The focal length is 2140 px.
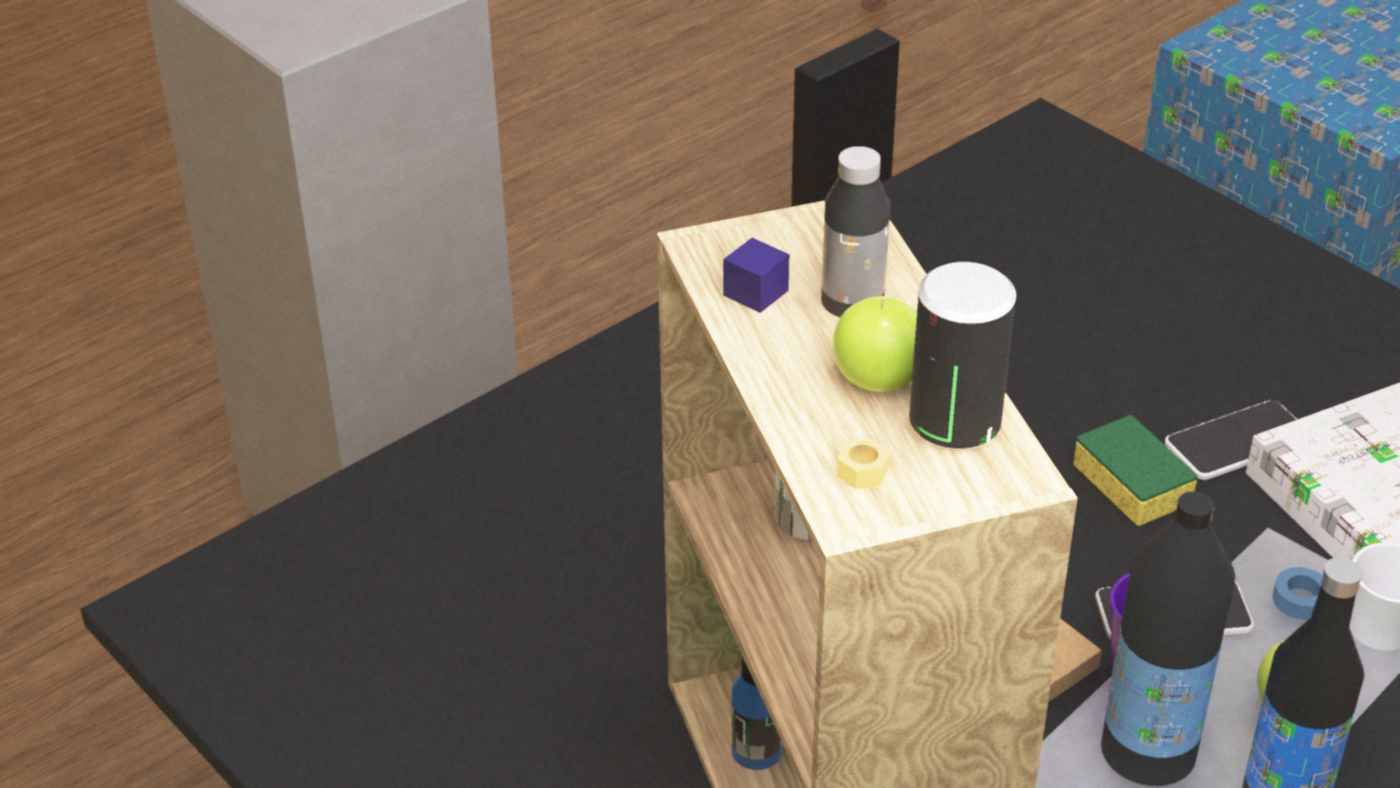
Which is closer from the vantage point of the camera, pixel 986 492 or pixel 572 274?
pixel 986 492

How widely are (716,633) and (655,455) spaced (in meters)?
0.34

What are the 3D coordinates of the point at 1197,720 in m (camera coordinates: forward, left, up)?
(1.912, -0.444, -0.291)

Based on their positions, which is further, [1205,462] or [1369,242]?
[1369,242]

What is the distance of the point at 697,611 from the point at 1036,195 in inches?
36.43

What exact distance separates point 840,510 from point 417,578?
0.81 metres

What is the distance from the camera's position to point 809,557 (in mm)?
1802

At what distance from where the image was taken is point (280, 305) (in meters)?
2.91

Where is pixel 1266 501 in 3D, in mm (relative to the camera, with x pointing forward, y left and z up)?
(2247, -594, -113)

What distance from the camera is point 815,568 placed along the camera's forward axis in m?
1.79

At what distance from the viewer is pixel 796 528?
5.921 feet

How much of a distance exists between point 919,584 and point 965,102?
2.92 meters

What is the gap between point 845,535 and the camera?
1447 millimetres

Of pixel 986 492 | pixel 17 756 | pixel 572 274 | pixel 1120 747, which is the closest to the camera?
pixel 986 492

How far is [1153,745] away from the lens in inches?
75.59

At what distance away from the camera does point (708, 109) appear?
168.14 inches

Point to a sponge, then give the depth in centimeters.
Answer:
(1133,469), 222.7 centimeters

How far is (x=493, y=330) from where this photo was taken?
120.75 inches
